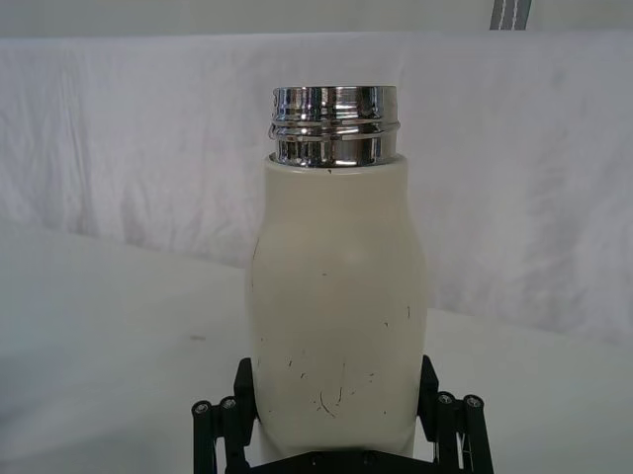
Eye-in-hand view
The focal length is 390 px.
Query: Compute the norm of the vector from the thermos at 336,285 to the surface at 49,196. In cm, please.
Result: 80.8cm
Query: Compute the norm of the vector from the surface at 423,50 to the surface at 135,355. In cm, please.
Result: 44.0cm
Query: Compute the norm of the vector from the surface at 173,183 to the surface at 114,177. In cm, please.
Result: 12.6cm
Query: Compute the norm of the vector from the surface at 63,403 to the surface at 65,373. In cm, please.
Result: 3.9cm
